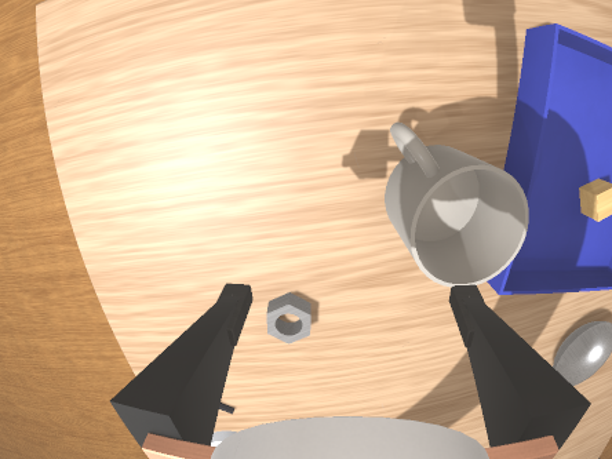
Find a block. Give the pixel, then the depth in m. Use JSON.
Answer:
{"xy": [598, 199], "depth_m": 0.265}

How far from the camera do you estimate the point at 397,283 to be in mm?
328

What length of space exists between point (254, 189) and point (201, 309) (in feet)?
0.43

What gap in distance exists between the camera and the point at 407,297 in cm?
33.4

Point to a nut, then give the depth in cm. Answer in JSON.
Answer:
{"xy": [284, 327], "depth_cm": 33.4}

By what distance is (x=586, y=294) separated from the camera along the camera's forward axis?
1.123 feet

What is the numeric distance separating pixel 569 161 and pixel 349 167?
21.5 cm

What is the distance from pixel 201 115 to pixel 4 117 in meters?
1.08

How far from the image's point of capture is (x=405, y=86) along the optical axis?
26.4 cm

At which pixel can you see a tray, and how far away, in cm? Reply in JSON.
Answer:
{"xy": [580, 148], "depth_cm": 27.6}

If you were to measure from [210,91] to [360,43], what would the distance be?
122 mm

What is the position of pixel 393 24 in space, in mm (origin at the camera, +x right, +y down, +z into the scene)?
(64, -158, 246)

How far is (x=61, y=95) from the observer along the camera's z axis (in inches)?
10.41

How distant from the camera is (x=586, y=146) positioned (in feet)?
0.90

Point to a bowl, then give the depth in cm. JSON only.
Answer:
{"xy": [585, 350], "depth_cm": 37.3}

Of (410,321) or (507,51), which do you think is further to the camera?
(410,321)

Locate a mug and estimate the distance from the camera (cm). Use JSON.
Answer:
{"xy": [456, 212], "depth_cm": 29.9}

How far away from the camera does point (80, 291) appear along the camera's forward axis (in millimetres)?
1067

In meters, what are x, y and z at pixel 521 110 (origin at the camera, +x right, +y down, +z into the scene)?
(0.179, -0.097, 0.257)

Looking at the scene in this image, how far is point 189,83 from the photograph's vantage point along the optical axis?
26.4 centimetres
